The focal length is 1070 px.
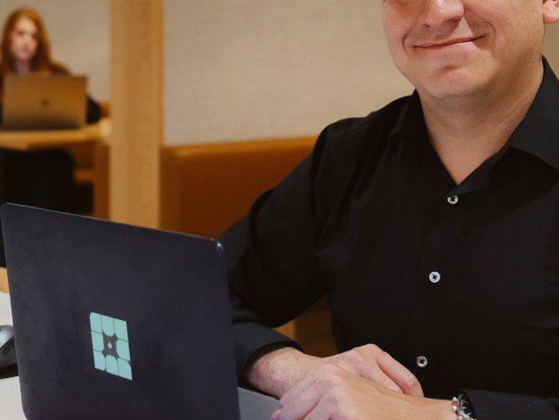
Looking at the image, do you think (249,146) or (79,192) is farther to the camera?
(79,192)

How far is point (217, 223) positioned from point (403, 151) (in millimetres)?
2247

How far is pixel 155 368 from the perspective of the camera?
1.18 m

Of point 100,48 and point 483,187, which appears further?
point 100,48

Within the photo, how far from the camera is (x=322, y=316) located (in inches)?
164

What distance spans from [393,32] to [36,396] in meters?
0.76

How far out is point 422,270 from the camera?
1.66m

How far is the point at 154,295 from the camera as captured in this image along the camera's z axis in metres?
1.15

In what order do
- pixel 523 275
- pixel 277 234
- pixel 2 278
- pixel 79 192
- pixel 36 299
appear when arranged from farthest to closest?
pixel 79 192
pixel 2 278
pixel 277 234
pixel 523 275
pixel 36 299

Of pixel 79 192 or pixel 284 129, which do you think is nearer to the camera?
pixel 284 129

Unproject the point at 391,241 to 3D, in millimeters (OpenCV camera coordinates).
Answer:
(178, 49, 1717)

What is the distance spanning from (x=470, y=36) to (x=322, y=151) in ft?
1.33

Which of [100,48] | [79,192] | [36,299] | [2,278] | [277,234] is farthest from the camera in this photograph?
[100,48]

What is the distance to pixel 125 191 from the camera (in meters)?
4.00

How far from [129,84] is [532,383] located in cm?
260

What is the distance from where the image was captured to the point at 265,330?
1674mm

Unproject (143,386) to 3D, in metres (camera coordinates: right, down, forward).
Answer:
(-0.15, 0.20, 1.21)

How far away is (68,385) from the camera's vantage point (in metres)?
1.34

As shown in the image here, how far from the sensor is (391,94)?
15.8ft

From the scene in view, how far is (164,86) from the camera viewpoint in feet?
13.0

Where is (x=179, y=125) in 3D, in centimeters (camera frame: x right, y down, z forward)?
(-38, -32, 403)

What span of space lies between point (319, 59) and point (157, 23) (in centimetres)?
84

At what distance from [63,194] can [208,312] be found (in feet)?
16.1
